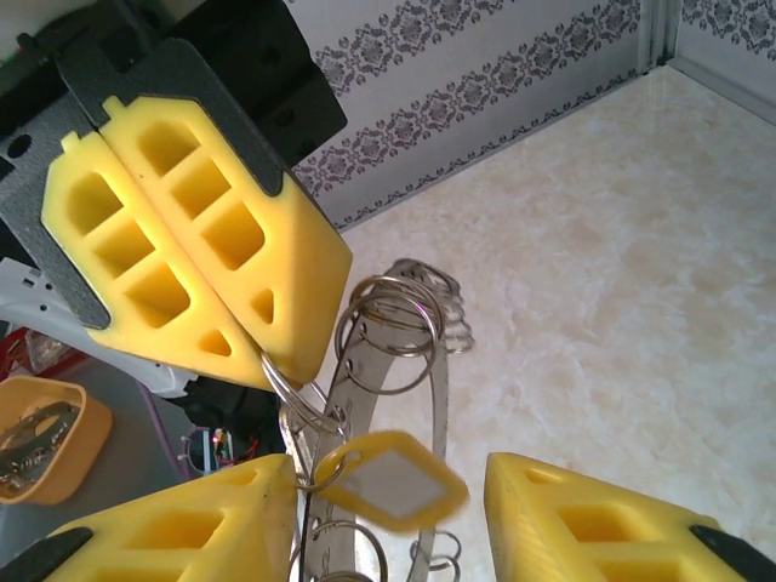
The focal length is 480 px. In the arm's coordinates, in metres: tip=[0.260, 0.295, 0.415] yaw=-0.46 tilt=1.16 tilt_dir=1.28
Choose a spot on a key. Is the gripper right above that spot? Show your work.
Key: pixel (388, 479)
Going straight down, the gripper lands at: (391, 476)
Error right in the image ≈ -0.001 m
Error up in the image ≈ 0.000 m
Image right, in the arm's axes = (cos(yaw), sin(yaw)) = (cos(-0.46), sin(-0.46)) = (0.896, -0.444)
Image up, in the arm's axes = (-sin(yaw), cos(yaw)) = (0.444, 0.896)
Move = error right · image right + error up · image up = -0.001 · (0.896, -0.444) + 0.000 · (0.444, 0.896) = (-0.001, 0.000) m
Target = tip + move = (0.260, 0.295) + (-0.001, 0.000) = (0.259, 0.295) m
Length of the move = √((-0.001)² + 0.000²) = 0.001 m
Lined up (within 0.02 m)? 0.001 < 0.02, so yes
